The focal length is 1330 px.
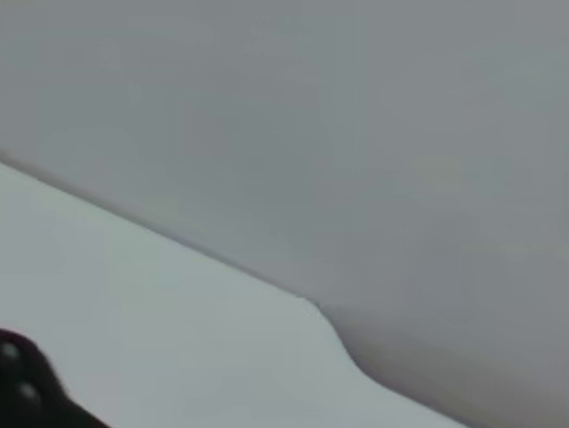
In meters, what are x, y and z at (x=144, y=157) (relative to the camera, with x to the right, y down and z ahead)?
(-0.062, -0.025, 0.591)

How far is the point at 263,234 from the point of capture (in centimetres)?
56.7

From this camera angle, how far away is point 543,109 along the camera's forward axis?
1.439 feet

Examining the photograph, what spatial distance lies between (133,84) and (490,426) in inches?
8.08

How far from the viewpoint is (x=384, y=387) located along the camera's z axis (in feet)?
1.866

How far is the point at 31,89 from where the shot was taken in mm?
617

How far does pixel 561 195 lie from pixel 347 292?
127 mm

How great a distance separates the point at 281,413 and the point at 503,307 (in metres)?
0.094

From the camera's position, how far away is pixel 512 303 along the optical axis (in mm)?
497

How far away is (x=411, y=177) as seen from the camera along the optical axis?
0.494 meters

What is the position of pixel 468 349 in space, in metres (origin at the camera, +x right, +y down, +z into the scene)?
(0.072, 0.053, 0.525)

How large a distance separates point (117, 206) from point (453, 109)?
0.707 ft

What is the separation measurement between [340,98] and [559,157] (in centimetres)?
9.0

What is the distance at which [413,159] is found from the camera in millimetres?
489

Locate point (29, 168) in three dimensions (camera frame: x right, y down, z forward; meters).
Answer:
(-0.124, -0.022, 0.658)

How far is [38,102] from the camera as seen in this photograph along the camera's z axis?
0.620 m

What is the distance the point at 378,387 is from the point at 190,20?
0.161 m

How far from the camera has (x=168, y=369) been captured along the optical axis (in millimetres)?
539
